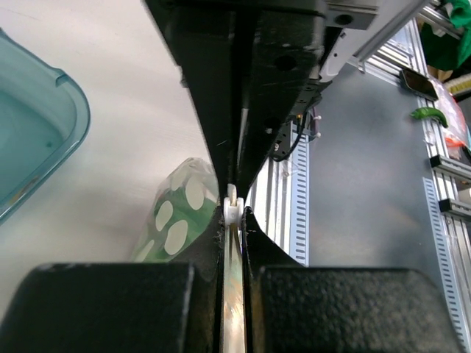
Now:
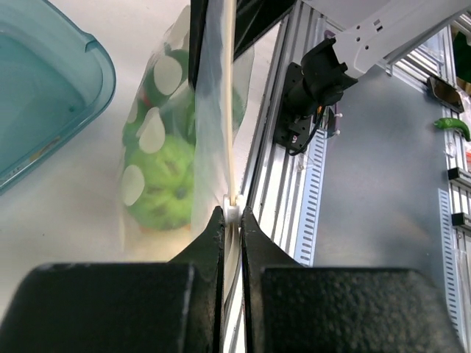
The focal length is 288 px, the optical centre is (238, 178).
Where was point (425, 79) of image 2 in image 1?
[398, 72]
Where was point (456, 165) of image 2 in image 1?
[437, 153]
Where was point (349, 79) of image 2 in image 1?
[323, 84]
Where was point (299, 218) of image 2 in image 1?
[290, 224]
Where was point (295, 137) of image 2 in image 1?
[277, 144]
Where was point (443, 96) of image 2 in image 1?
[416, 87]
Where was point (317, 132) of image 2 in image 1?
[298, 136]
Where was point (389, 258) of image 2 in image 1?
[383, 253]
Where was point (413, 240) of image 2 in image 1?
[405, 231]
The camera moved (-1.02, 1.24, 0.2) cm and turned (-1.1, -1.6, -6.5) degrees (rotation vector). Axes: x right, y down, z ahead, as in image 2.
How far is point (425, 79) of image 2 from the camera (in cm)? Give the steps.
Match in image 1: (398, 72)
Lens distortion: small
Corrected for the turn = (398, 72) rotated by (1.1, 1.6, 6.5) degrees = (421, 84)
Parallax in y = 84 − 79 = 5 px, too small to triangulate
Depth ≈ 81.2 cm
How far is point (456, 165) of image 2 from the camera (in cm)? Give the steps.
Match in image 1: (437, 153)
Lens distortion: small
Corrected for the turn = (437, 153) rotated by (1.1, 1.6, 6.5) degrees = (451, 171)
Parallax in y = 171 − 165 = 6 px, too small to triangulate
Depth ≈ 74.3 cm
